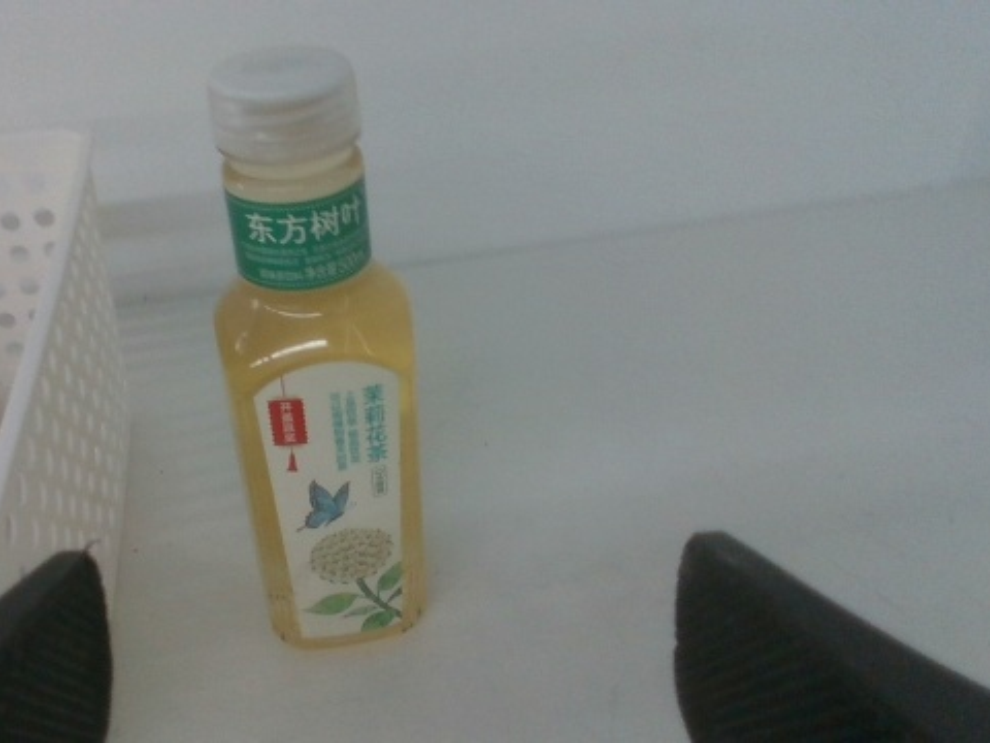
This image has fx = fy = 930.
Measured across, the yellow tea bottle at (312,316) comes to 57 millimetres.
The yellow tea bottle at (312,316) sits 268 millimetres from the camera.
